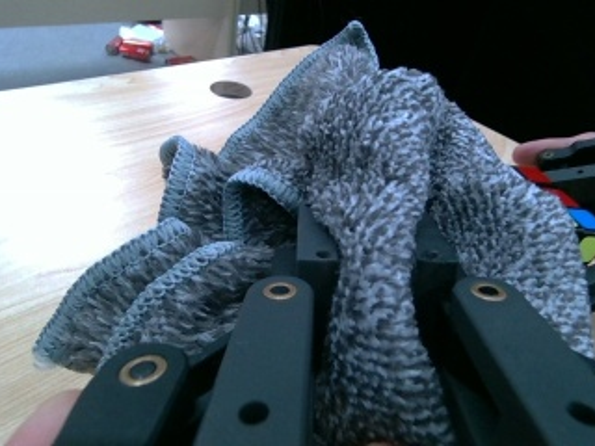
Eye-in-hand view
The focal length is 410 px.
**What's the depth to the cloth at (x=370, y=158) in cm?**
about 8.9 centimetres

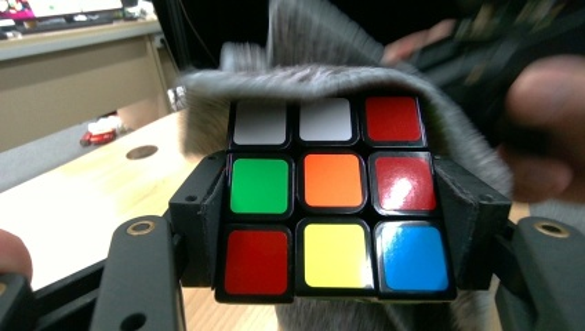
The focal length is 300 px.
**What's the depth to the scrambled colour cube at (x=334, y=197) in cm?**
about 8.6 centimetres

